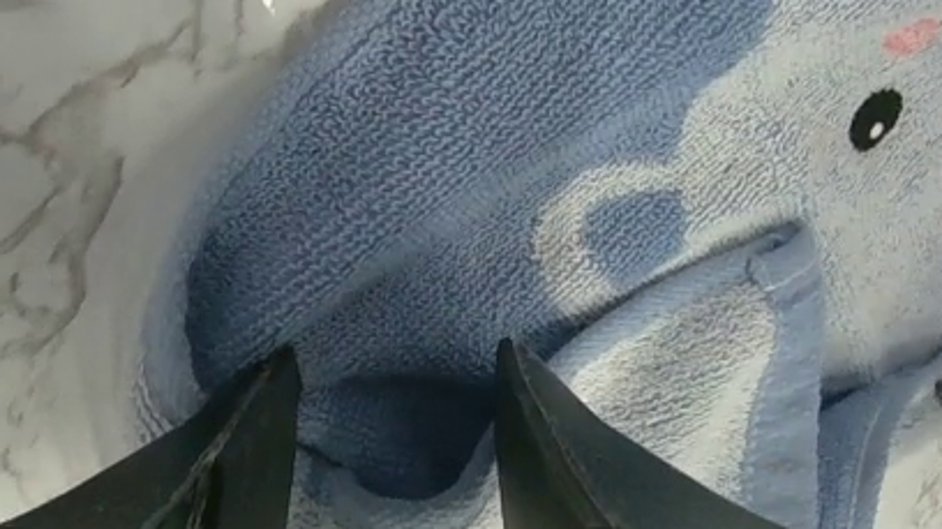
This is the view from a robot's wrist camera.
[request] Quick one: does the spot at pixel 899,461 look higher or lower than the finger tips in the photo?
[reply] Lower
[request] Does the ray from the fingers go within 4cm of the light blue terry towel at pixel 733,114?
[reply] No
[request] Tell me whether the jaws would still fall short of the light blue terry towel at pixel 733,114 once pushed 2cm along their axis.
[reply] Yes
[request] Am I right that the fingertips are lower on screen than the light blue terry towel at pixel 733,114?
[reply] Yes
